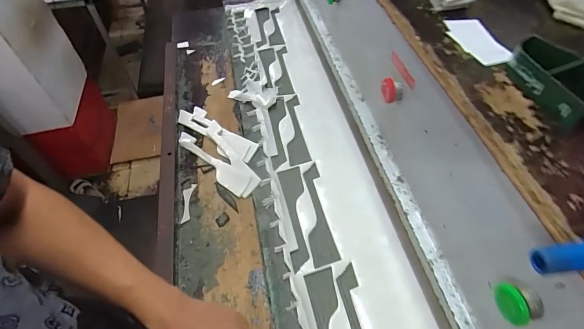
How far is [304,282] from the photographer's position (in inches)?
21.37

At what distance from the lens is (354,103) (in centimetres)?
67.8

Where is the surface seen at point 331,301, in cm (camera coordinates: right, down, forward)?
(6.2, 21.5, 52.3)

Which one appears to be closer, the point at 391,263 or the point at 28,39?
the point at 391,263

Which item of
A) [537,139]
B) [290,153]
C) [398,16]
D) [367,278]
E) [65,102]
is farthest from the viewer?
[65,102]

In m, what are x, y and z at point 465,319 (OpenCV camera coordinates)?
(0.222, 0.197, 0.426)

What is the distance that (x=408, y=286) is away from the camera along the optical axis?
53.1 cm

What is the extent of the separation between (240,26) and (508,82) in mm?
881

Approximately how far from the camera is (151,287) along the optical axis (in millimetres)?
406

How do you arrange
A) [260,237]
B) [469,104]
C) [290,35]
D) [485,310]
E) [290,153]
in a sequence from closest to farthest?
1. [469,104]
2. [485,310]
3. [260,237]
4. [290,153]
5. [290,35]

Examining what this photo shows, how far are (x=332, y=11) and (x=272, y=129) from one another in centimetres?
57.0

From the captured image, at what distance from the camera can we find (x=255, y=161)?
70.8cm

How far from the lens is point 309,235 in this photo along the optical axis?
0.604 meters

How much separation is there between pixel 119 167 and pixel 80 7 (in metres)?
0.978

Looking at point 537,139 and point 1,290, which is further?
point 537,139

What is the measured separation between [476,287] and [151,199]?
5.985 feet

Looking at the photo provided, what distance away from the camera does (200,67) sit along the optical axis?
0.947 metres

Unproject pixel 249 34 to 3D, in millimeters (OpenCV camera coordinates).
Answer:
(-131, -401, 1033)

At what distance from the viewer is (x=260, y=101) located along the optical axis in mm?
793

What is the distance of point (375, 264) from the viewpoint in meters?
0.560

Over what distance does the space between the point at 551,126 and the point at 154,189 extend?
1969 mm

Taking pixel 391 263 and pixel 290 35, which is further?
pixel 290 35

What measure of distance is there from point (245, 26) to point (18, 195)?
84.8cm
